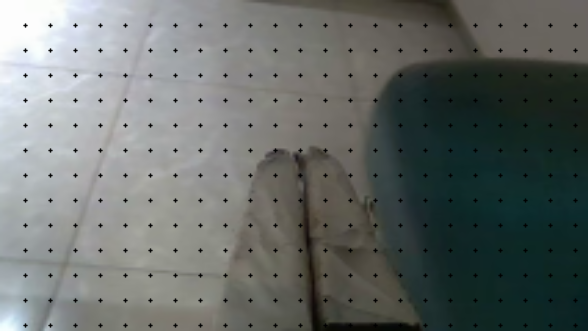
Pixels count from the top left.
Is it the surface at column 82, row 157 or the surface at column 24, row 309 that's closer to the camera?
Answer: The surface at column 24, row 309 is the nearer one.
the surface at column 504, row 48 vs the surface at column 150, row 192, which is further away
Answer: The surface at column 504, row 48 is further.
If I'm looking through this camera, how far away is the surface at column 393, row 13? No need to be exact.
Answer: Estimated at 178 centimetres.
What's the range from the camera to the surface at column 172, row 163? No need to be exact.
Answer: About 106 centimetres.
